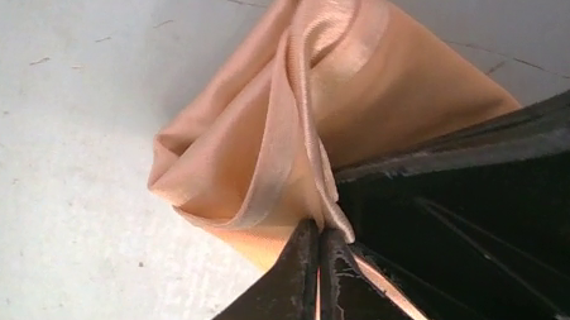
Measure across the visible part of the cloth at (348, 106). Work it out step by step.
Actual size ≈ 8.2 cm
Edges: (236, 247), (416, 22)
Apparent size = √((416 - 236)² + (247 - 22)²) = 288 px
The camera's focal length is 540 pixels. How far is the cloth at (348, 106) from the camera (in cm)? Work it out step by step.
Distance = focal length · actual size / apparent size = 540 · 8.2 / 288 = 15.4 cm
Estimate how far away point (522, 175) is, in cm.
12.1
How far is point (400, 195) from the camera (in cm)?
13.9
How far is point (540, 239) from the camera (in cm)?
12.5
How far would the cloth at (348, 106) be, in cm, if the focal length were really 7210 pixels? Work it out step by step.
Distance = focal length · actual size / apparent size = 7210 · 8.2 / 288 = 205.3 cm
